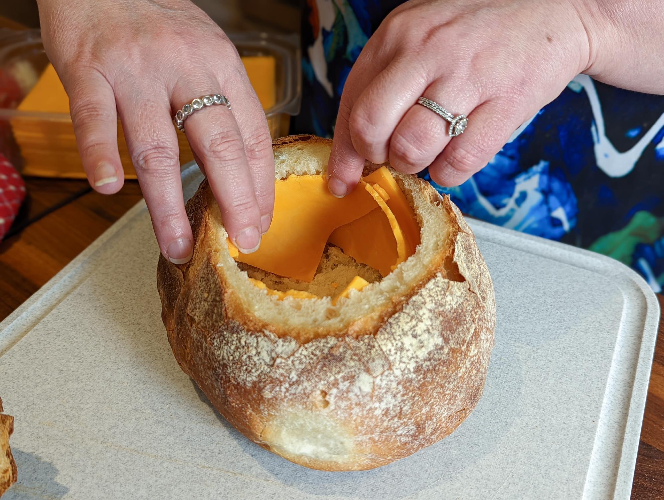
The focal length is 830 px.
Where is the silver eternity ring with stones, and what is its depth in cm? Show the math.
Location: (197, 107)
Edges: (173, 119), (225, 95)
Span in the image = √((225 − 173)² + (119 − 95)²) = 57 px
Physical span ≈ 2.1 cm
Distance from the camera = focal length × physical span ÷ span in the image = 830 × 2.1 ÷ 57 = 30.6 cm
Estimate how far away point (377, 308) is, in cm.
29.9
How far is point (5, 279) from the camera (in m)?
0.406
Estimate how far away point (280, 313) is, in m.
0.302
